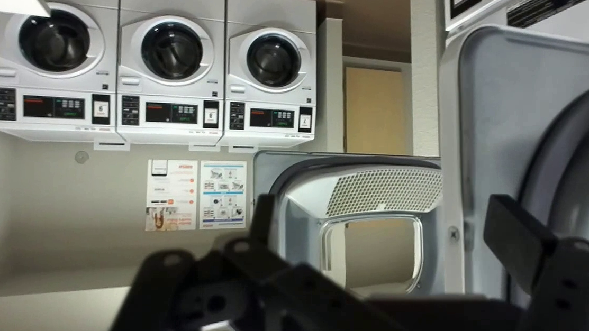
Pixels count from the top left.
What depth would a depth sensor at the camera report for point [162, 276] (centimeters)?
10
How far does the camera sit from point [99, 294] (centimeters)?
240
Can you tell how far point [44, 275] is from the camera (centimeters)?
277
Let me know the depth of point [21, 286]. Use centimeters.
252
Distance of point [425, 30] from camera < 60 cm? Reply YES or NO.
NO.
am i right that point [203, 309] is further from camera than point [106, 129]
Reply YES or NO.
NO.
